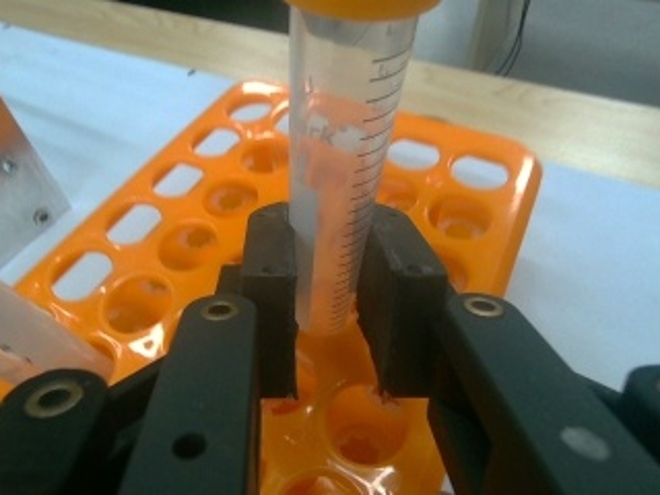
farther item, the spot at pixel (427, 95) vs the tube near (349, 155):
the spot at pixel (427, 95)
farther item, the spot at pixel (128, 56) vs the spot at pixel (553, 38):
the spot at pixel (553, 38)
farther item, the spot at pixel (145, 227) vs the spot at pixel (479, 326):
the spot at pixel (145, 227)
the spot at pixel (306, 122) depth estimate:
67 mm
